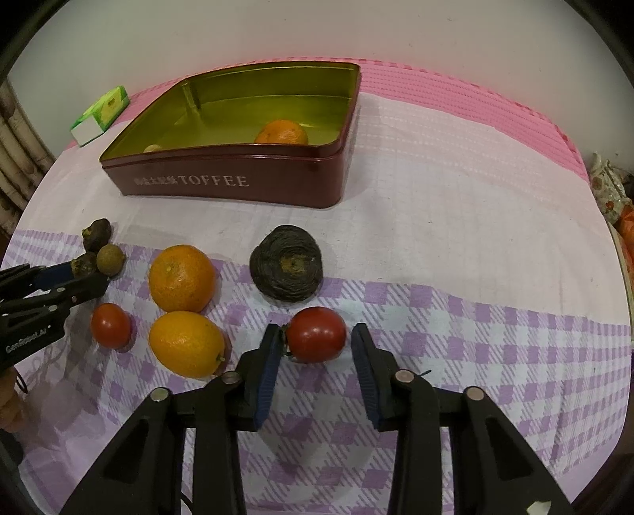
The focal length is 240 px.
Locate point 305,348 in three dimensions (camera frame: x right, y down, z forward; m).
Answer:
(-0.005, 0.036, 0.107)

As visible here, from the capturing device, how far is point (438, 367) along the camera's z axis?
0.113 meters

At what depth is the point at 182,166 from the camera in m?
0.140

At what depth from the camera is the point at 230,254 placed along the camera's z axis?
151mm

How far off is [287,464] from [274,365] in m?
0.062

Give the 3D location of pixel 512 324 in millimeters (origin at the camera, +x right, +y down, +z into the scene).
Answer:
(131, 37, 122)

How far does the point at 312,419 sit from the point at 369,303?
2.76 inches

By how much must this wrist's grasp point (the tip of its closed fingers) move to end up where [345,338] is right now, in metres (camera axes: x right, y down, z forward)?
(0.012, -0.004, -0.017)

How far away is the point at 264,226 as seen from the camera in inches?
6.24

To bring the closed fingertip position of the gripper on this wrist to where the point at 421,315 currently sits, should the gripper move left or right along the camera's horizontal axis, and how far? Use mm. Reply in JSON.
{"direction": "right", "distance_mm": 57}

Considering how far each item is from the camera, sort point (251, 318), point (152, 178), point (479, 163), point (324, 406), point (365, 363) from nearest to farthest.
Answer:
1. point (365, 363)
2. point (324, 406)
3. point (251, 318)
4. point (152, 178)
5. point (479, 163)

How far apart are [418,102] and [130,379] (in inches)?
15.80

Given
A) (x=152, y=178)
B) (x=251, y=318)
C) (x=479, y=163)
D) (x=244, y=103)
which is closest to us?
(x=251, y=318)

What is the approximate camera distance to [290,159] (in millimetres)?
128

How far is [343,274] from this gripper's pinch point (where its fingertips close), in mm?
39

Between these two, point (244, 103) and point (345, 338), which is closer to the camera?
point (345, 338)

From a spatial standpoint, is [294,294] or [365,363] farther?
[294,294]

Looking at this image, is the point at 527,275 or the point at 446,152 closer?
the point at 527,275

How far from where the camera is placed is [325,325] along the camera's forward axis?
10.8 centimetres

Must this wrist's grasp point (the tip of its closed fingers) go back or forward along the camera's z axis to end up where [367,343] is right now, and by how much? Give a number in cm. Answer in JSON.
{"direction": "back", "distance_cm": 3.1}

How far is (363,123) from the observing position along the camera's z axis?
0.208 meters

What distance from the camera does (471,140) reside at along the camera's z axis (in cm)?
20.1

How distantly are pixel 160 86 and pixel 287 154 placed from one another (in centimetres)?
51.5

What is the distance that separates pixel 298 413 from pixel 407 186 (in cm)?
16.9

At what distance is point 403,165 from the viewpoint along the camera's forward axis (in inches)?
7.07

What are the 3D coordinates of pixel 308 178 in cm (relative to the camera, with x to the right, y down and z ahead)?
(-0.5, -5.5, 14.0)

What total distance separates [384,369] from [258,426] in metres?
0.049
